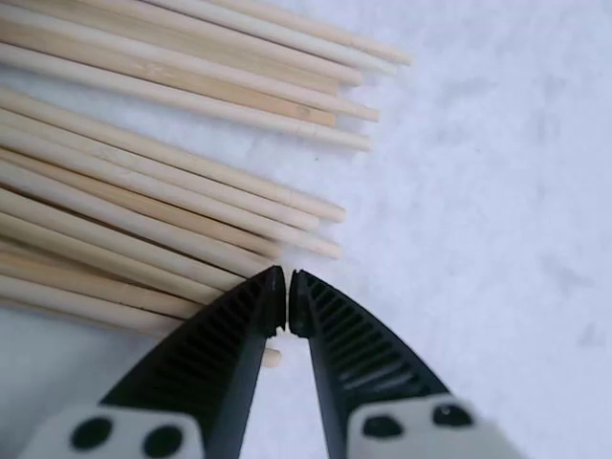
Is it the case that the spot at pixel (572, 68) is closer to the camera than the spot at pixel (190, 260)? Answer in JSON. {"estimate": false}
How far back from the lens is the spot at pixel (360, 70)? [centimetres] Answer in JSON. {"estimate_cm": 17.3}
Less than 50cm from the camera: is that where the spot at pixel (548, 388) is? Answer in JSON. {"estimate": true}
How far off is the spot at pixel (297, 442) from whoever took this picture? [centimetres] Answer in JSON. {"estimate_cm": 16.1}
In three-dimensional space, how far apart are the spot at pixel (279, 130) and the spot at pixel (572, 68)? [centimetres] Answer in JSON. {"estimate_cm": 14.6}
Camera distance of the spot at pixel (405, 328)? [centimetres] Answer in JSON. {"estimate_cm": 17.3}
